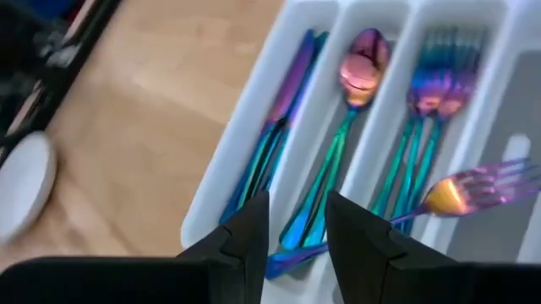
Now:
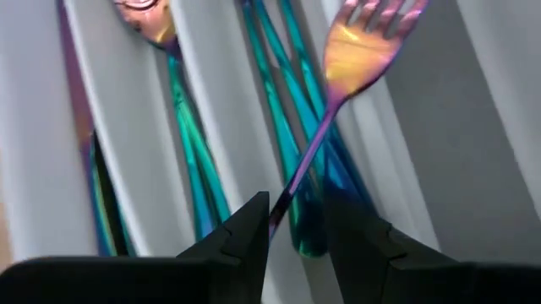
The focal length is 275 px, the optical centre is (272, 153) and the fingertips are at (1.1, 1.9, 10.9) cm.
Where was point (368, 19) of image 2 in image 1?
[470, 186]
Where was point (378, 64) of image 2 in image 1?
[458, 211]
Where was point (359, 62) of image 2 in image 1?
[447, 203]
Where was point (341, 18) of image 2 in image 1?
[454, 177]
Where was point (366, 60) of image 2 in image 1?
[452, 205]
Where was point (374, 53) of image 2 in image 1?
[459, 205]
